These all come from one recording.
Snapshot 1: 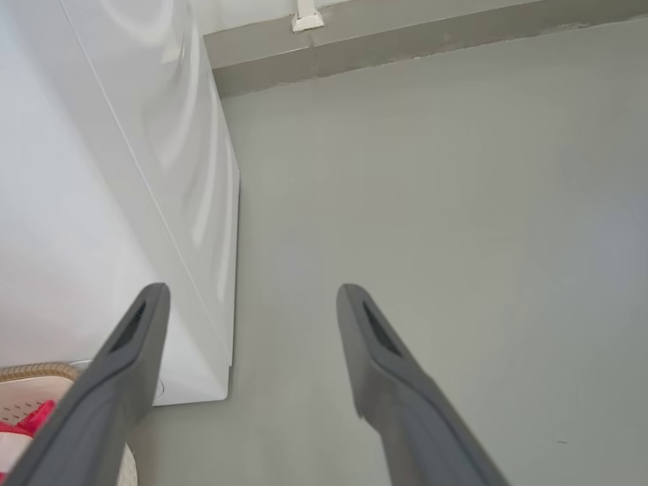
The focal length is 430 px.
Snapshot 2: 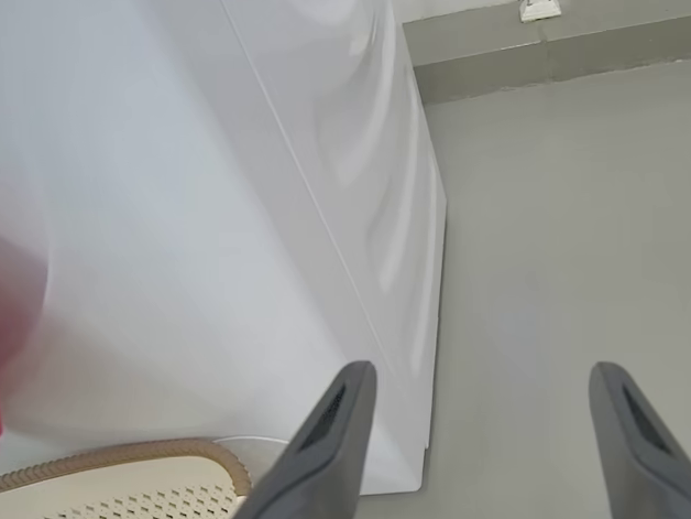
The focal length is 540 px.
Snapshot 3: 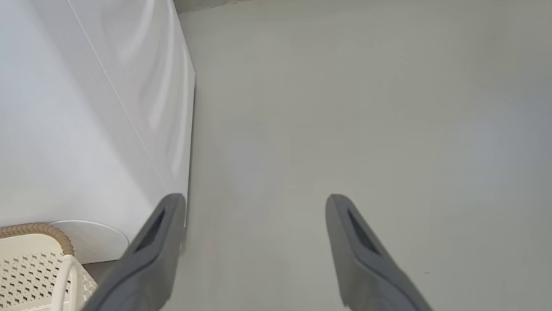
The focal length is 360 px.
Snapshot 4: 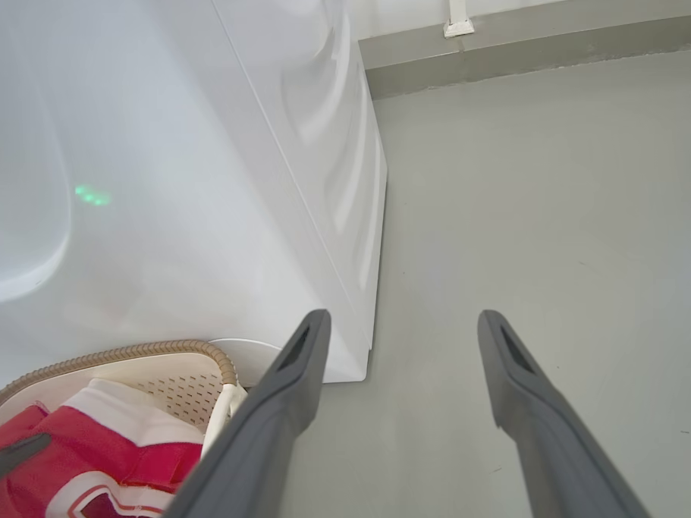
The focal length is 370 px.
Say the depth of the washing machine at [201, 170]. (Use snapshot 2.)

24.8 centimetres

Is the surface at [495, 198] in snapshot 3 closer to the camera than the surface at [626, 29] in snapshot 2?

Yep

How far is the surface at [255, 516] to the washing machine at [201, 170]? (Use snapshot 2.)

19.5 centimetres

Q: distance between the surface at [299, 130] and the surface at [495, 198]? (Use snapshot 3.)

30.2 centimetres

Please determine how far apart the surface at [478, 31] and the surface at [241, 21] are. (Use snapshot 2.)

87.6 centimetres

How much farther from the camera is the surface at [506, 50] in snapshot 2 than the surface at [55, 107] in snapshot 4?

72.7 centimetres

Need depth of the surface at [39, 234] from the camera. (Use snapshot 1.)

24.3 centimetres

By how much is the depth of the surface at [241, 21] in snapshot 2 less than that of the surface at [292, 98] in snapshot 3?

43.1 centimetres

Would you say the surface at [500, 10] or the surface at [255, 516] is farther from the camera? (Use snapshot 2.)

The surface at [500, 10]

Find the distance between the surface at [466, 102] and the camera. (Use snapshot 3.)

62.2 centimetres

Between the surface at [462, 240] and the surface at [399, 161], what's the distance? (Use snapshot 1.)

19.7 centimetres

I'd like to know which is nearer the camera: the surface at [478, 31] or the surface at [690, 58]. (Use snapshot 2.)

The surface at [690, 58]

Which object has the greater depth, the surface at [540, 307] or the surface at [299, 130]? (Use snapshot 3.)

The surface at [299, 130]

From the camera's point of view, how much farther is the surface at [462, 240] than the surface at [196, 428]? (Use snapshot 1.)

15.8 centimetres

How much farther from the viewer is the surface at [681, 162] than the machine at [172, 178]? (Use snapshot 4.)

27.9 centimetres

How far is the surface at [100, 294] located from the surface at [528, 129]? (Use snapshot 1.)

68.9 centimetres

